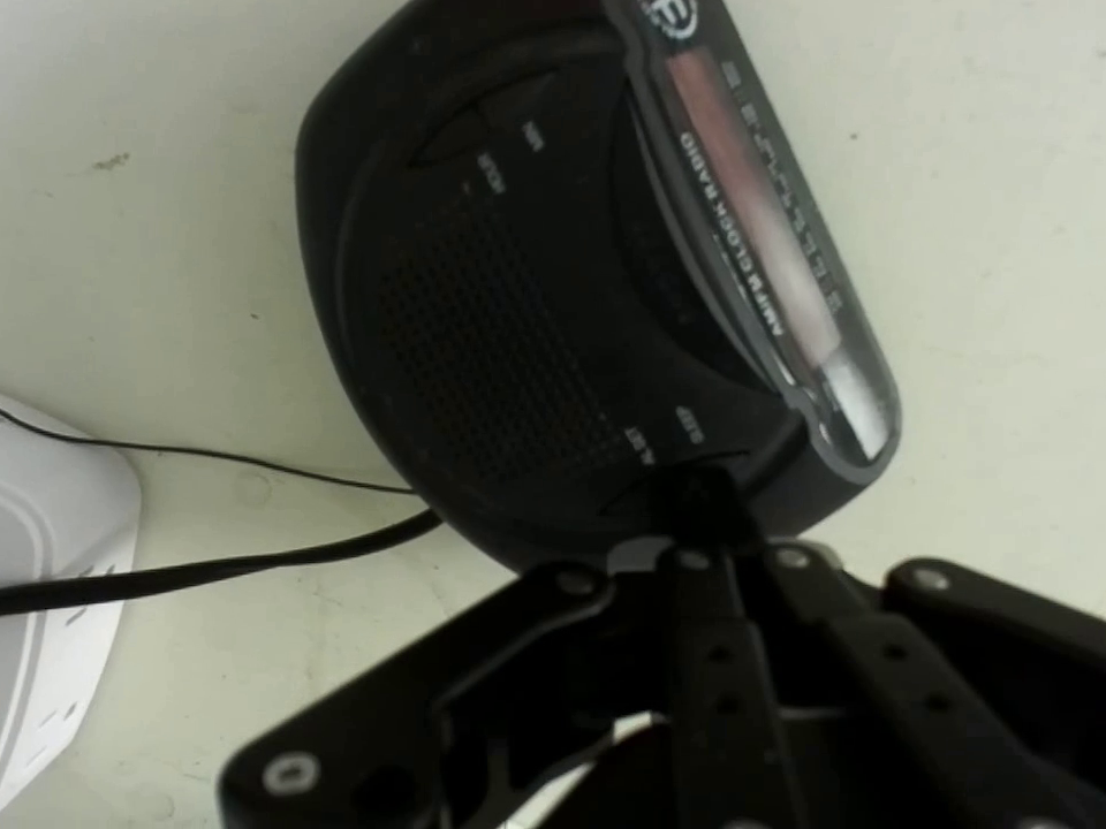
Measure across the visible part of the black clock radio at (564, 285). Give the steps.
True size ≈ 10.8 cm
Edge pixels: (343, 384), (804, 178)
Size in pixels = √((804 − 343)² + (384 − 178)²) = 505 px
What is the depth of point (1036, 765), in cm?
7.7
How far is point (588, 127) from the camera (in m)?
0.152
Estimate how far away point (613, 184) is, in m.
0.153
